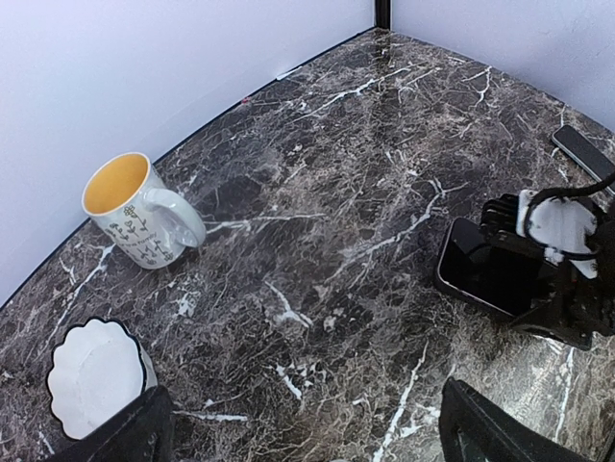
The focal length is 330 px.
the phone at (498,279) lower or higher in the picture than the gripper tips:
higher
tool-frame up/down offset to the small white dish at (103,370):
down by 17.5 centimeters
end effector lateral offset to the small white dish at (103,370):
left by 22.2 centimeters
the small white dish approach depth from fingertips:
15.0 centimeters
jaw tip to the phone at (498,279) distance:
28.3 centimeters
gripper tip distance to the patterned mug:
27.9 centimeters
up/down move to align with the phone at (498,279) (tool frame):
down by 7.5 centimeters
